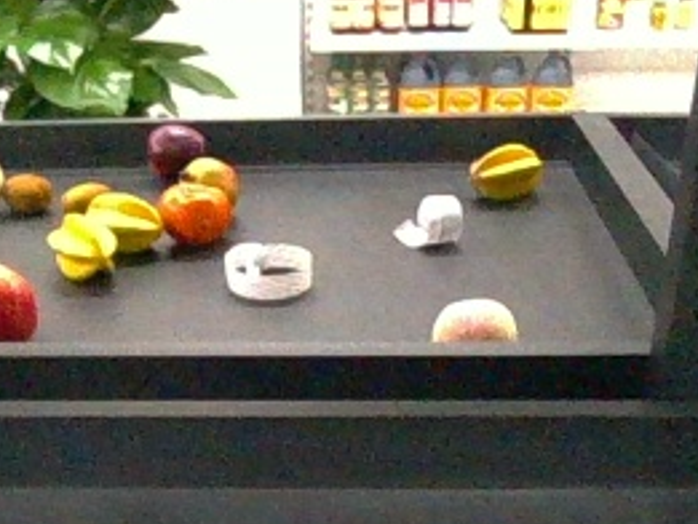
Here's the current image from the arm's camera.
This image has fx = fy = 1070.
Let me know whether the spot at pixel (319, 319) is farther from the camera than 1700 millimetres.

No

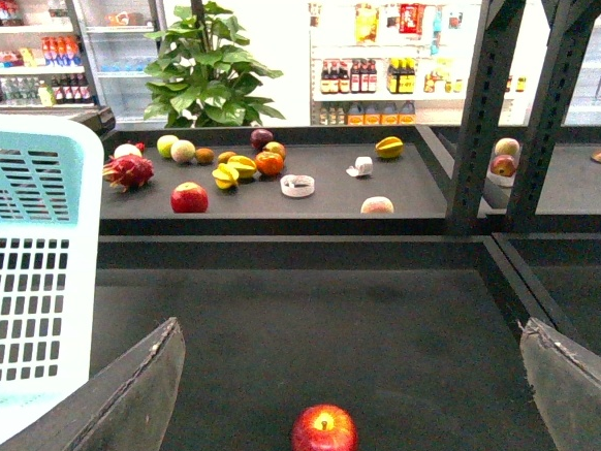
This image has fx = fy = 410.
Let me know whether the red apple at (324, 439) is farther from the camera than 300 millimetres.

Yes

